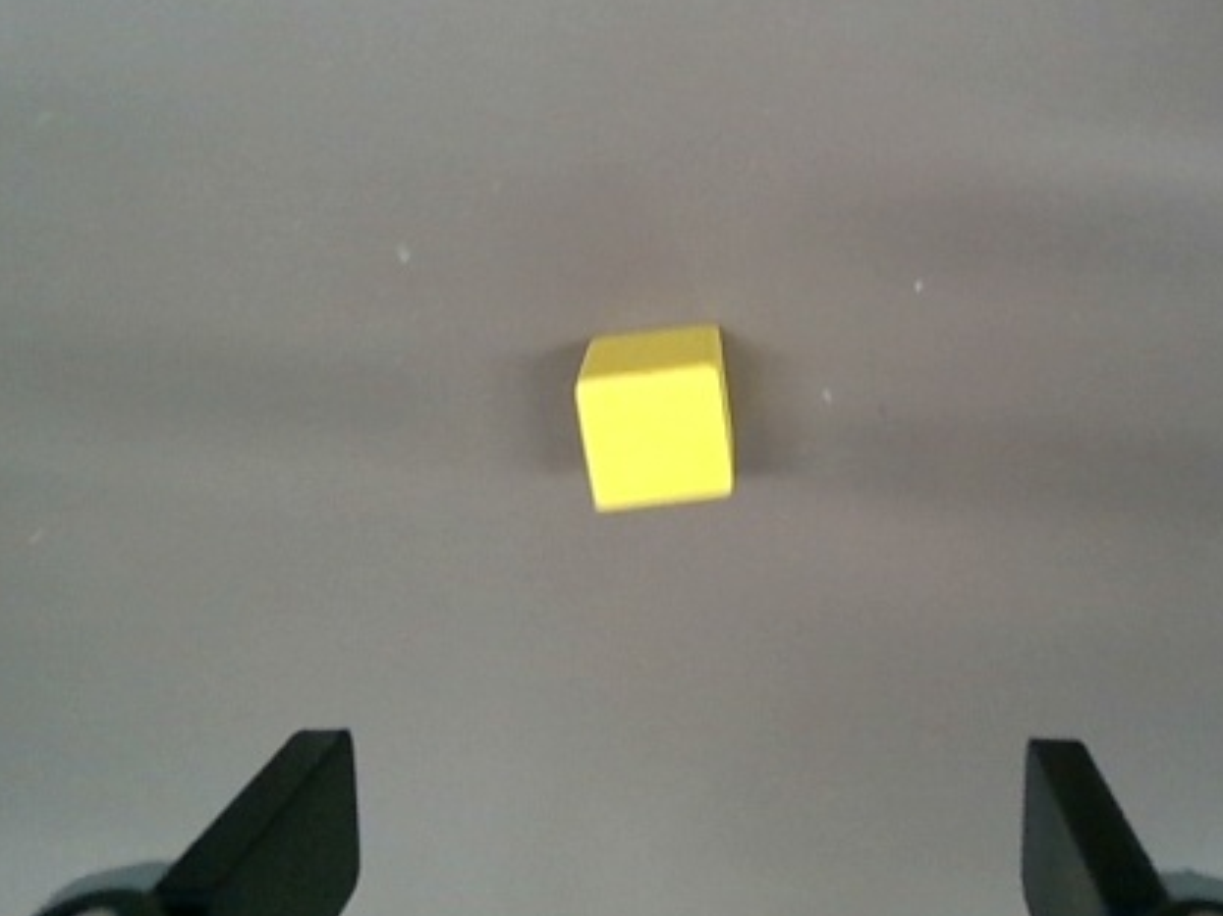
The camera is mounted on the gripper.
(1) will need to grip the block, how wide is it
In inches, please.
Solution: 2.0 inches
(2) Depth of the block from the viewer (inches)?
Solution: 15.5 inches
